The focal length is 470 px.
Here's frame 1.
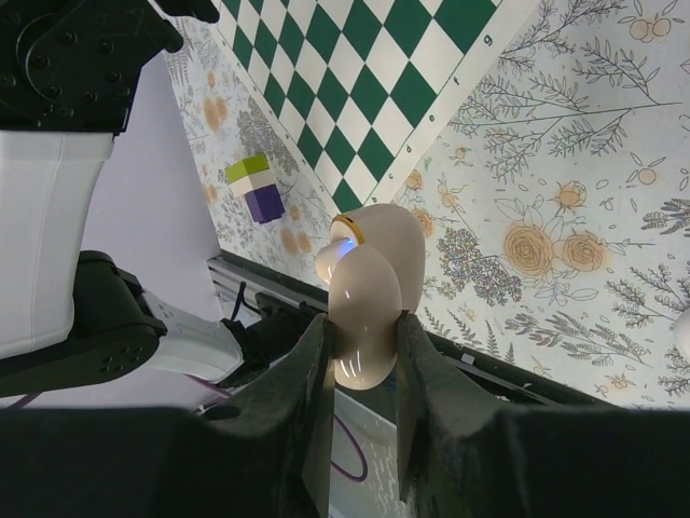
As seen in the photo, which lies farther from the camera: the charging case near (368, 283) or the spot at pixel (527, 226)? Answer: The spot at pixel (527, 226)
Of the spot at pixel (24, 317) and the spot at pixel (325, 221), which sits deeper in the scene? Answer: The spot at pixel (325, 221)
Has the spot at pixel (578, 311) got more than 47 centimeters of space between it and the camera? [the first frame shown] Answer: No
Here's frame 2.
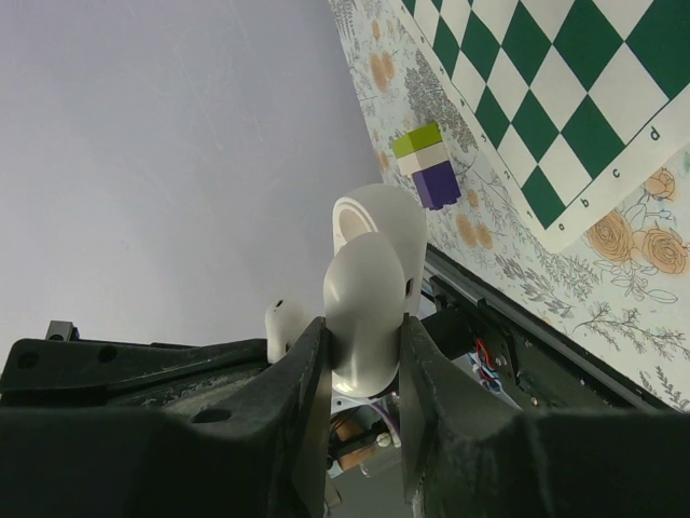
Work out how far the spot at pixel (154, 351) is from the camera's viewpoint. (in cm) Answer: Approximately 18.4 centimeters
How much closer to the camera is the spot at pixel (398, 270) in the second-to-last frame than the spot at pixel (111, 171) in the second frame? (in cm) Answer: 56.7 centimeters
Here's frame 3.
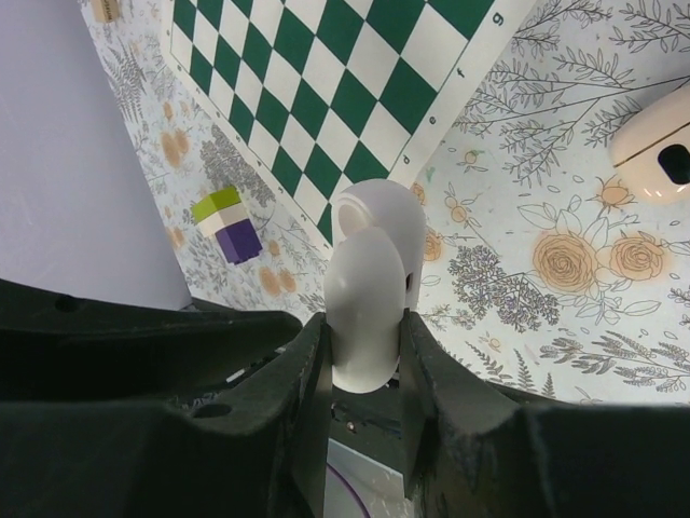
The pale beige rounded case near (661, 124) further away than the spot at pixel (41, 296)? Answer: Yes
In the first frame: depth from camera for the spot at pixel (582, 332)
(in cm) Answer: Approximately 32.3 centimeters
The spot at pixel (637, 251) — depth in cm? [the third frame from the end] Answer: Approximately 27.2 centimeters
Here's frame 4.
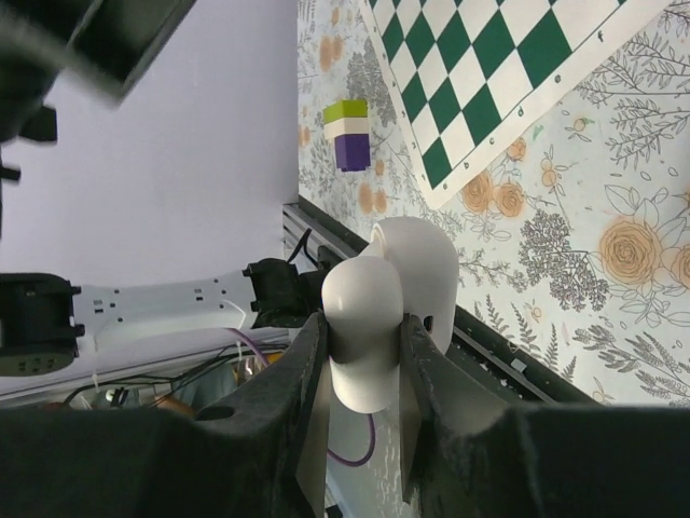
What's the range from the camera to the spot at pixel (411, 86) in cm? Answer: Approximately 46.6 centimeters
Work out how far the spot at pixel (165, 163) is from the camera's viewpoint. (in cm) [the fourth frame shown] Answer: Approximately 81.3 centimeters
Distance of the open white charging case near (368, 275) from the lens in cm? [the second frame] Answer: Approximately 11.9 centimeters
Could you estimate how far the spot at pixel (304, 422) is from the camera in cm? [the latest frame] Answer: Approximately 8.3 centimeters
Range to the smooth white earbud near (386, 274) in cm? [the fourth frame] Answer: Approximately 13.1 centimeters
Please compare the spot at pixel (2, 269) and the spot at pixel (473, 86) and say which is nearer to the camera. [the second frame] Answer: The spot at pixel (473, 86)
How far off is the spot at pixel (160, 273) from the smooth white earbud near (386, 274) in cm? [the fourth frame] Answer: Approximately 82.3 centimeters
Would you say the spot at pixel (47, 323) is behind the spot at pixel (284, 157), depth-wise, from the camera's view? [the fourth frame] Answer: No
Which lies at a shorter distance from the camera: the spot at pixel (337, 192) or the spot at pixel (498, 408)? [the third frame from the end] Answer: The spot at pixel (498, 408)
